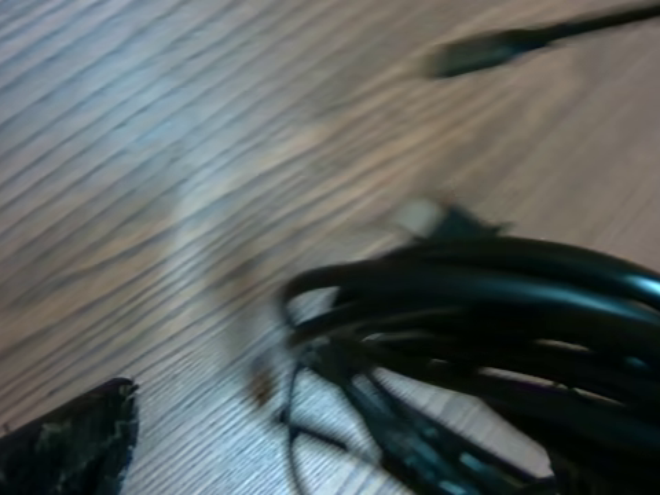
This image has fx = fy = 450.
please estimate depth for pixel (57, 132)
roughly 17.1 centimeters
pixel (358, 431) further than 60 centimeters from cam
no
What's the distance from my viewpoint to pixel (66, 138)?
roughly 17.2 centimeters
